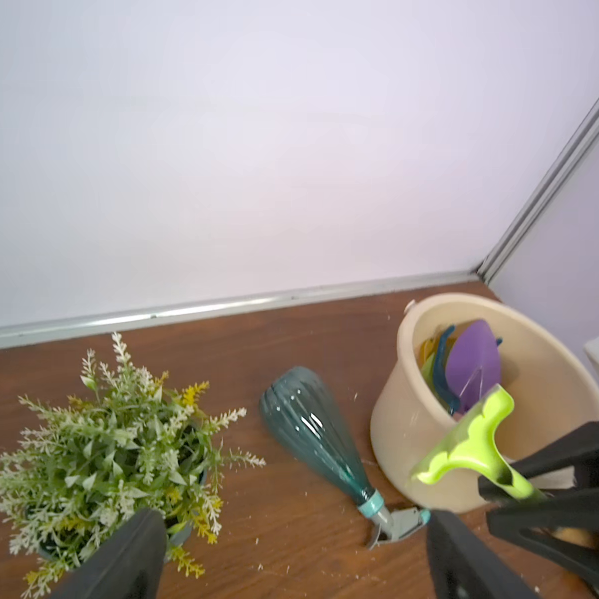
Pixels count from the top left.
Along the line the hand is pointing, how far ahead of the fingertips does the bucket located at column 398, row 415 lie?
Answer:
22.0cm or so.
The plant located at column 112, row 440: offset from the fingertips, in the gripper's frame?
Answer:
It's 11.8cm left, 7.7cm down and 10.3cm forward in the gripper's frame.
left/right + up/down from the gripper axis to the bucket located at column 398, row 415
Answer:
You'd move 11.6cm right and 16.1cm down.
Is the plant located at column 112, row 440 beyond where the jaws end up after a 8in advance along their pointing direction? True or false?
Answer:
False
